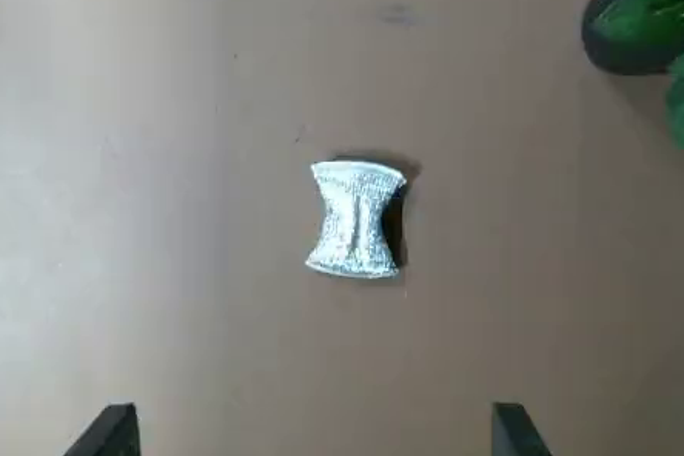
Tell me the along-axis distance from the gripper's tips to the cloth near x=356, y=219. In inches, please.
17.0 inches
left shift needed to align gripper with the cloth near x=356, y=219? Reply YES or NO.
NO
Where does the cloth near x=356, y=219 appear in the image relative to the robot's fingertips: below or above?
above
